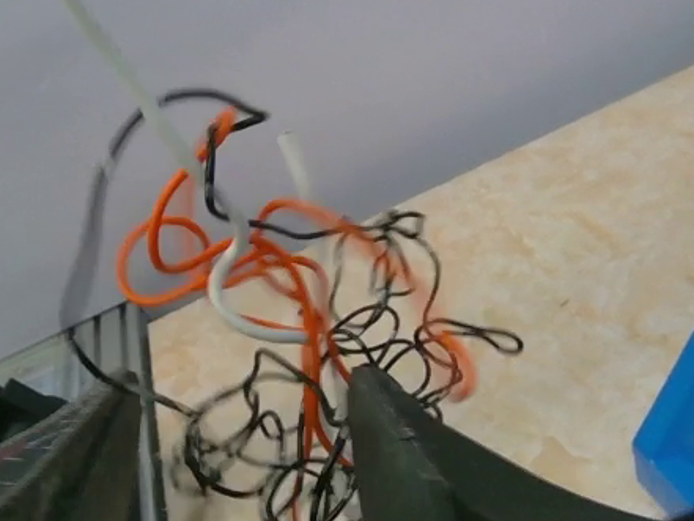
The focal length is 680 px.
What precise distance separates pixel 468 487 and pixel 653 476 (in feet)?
0.942

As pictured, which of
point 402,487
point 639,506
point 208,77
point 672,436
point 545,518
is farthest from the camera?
point 208,77

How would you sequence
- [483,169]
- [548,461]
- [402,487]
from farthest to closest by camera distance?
[483,169] > [548,461] > [402,487]

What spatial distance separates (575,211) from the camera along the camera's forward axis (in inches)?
22.73

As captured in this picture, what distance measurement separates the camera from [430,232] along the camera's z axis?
61.9 cm

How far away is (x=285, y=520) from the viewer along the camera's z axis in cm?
42.8

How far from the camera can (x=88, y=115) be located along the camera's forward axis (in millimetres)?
584

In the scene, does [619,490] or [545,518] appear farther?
[619,490]

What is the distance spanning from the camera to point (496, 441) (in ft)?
1.402

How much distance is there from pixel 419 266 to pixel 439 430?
1.589 feet

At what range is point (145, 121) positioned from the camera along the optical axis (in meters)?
0.601

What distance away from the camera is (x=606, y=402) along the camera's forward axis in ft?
1.398

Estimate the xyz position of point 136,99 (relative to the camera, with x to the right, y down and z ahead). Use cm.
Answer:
(-18.7, -14.2, 58.8)

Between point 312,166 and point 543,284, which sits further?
point 312,166

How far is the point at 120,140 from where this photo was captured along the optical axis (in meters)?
0.602

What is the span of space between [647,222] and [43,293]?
1.782ft

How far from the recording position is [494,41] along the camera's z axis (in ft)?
2.198

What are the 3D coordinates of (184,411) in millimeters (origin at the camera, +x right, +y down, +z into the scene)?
(-132, 123, 537)

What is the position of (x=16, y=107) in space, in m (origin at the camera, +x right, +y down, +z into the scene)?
(-0.284, -0.132, 0.560)

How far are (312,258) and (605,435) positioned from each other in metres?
0.317

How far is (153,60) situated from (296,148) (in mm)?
156

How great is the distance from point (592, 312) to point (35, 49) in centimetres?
47.8

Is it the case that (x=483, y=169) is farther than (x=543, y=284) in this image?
Yes
